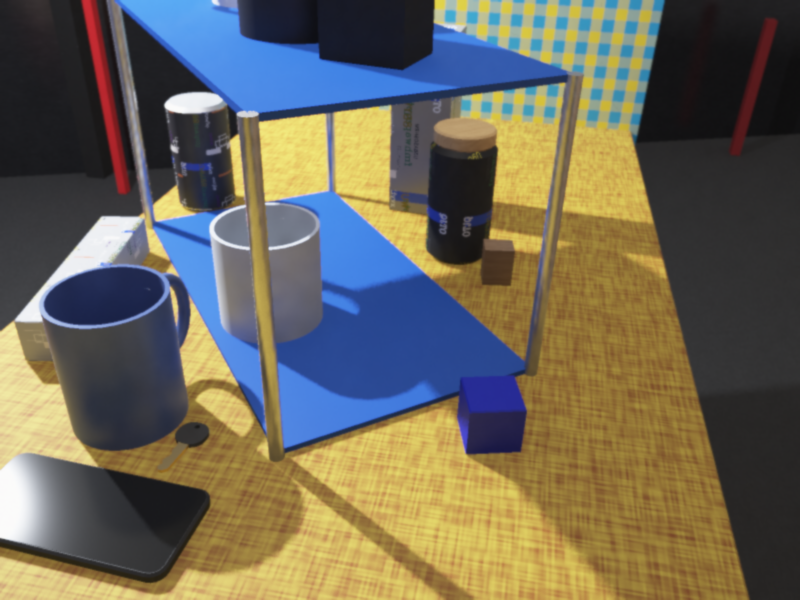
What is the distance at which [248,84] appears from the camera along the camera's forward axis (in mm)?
424

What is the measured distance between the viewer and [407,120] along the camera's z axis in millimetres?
796

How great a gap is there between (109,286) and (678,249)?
91.31 inches

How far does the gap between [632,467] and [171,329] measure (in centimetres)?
33.2

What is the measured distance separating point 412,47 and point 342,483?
289 millimetres

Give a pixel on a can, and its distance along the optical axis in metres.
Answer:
[201,151], 0.797 metres

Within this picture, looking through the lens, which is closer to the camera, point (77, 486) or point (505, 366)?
point (77, 486)

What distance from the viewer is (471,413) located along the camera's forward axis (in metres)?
0.487

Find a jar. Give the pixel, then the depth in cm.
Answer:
[460, 189], 69.5 cm

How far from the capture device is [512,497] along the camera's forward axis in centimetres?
47.4

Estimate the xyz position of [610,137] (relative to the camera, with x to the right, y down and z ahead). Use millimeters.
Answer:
(323, -249, 1107)

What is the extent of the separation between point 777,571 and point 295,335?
1206 millimetres

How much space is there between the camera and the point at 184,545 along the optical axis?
0.430 meters

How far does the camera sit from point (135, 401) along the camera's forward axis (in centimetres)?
48.6

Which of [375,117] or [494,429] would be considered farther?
[375,117]

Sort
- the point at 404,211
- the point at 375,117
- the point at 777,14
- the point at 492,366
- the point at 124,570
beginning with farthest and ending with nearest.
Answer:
the point at 777,14
the point at 375,117
the point at 404,211
the point at 492,366
the point at 124,570

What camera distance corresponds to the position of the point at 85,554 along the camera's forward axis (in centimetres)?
41.7

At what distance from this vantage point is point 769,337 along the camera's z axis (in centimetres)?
205.4

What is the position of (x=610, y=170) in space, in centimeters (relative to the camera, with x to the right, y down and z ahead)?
(28.8, -17.7, 98.7)
